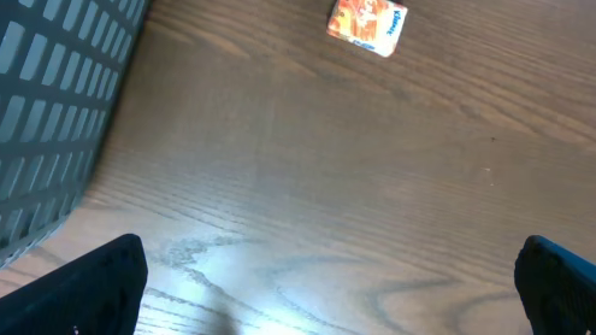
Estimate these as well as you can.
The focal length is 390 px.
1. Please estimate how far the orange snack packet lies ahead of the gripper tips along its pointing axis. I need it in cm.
Estimated 35.0cm.
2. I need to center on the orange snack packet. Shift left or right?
The answer is right.
